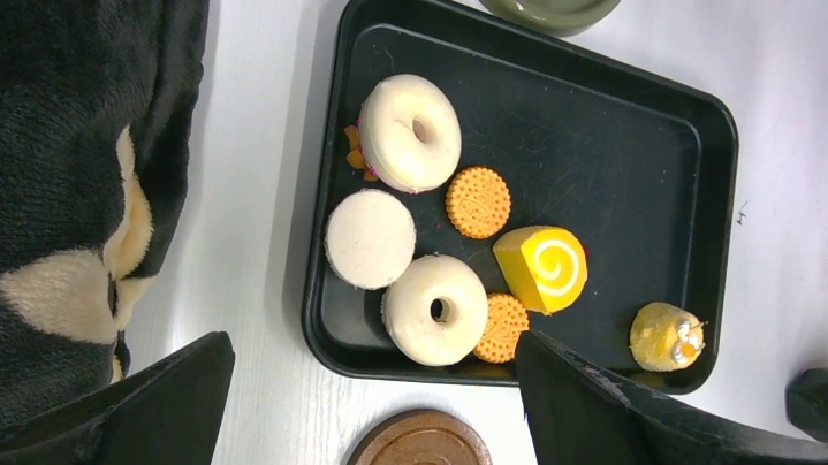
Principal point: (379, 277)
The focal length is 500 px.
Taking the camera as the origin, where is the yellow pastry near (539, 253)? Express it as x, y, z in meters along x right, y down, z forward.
(0.105, -0.016, 0.326)
